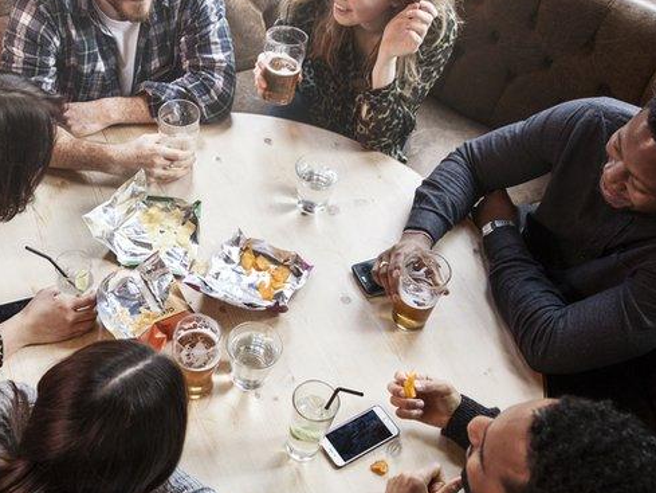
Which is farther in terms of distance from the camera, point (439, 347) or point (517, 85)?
point (517, 85)

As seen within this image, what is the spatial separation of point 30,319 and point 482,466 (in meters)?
0.96

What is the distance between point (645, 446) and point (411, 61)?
4.95 feet

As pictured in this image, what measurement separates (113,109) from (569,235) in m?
1.39

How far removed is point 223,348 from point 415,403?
0.44 meters

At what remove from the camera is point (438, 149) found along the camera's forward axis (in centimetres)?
292

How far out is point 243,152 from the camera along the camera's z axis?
2.09 m

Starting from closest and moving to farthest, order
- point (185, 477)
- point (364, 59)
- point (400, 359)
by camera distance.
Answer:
point (185, 477)
point (400, 359)
point (364, 59)

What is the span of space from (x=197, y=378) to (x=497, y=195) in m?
1.08

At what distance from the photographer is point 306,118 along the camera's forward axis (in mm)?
2679

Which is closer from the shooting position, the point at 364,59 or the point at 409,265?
the point at 409,265

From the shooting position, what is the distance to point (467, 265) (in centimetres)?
193

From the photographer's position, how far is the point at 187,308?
1.63 meters

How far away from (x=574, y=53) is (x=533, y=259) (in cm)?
127

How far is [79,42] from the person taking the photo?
2.19 meters

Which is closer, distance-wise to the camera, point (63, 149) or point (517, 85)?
point (63, 149)

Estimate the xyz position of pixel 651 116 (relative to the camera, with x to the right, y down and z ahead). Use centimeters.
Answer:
(70, -28, 161)

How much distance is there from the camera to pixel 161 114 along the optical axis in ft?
6.65

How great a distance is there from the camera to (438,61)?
2.42 m

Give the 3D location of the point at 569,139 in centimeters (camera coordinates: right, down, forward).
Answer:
(65, -29, 198)

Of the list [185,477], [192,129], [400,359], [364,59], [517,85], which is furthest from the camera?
[517,85]

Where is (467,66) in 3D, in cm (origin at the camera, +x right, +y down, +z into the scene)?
(58, -76, 305)

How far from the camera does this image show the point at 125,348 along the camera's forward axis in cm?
113
